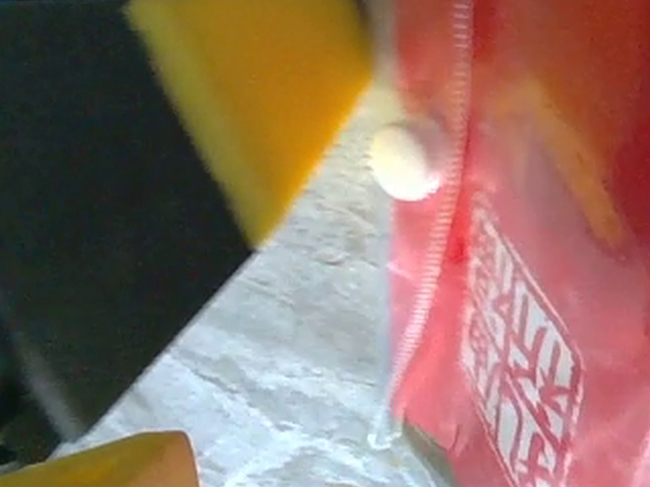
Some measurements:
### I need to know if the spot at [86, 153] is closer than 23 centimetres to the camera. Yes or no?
Yes.

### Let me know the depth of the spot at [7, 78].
Depth: 9.2 centimetres.

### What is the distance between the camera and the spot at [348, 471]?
I'd say 21.5 centimetres.

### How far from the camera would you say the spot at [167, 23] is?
9.8 centimetres, roughly.

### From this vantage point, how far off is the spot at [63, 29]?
About 9.4 centimetres from the camera.

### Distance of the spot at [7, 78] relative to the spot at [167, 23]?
Somewhere around 1.9 centimetres.

